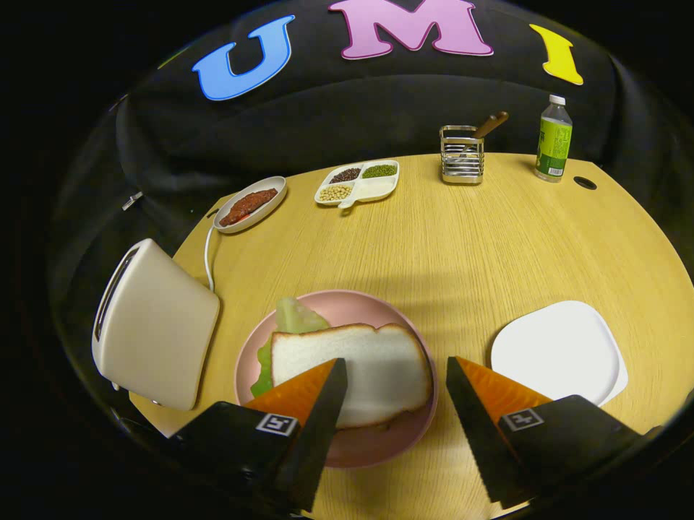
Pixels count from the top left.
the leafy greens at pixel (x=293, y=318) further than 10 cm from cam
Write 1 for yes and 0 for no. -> 1
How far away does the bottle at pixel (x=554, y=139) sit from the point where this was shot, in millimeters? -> 240 mm
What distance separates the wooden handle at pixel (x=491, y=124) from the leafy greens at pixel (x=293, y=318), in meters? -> 0.378 m
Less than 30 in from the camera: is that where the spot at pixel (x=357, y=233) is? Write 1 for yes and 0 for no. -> 1
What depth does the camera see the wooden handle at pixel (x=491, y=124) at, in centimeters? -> 23.7 cm
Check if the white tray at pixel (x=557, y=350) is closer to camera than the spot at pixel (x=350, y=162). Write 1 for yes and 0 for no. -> 1
